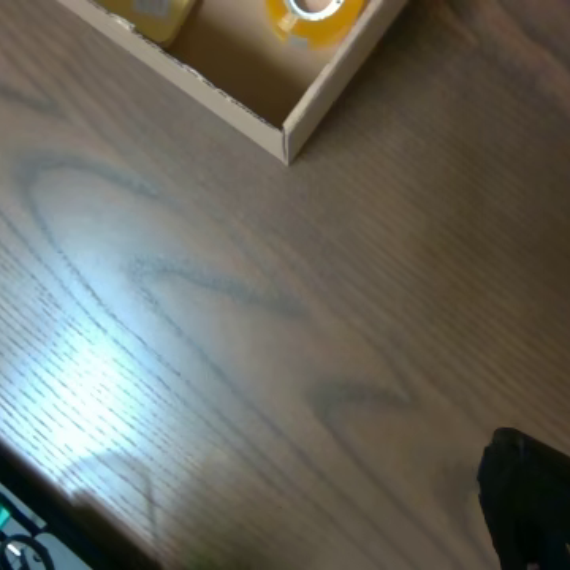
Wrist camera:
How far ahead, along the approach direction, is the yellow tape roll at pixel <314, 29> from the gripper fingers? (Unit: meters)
About 0.239 m

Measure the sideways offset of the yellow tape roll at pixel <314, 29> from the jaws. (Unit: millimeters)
Right: 46 mm

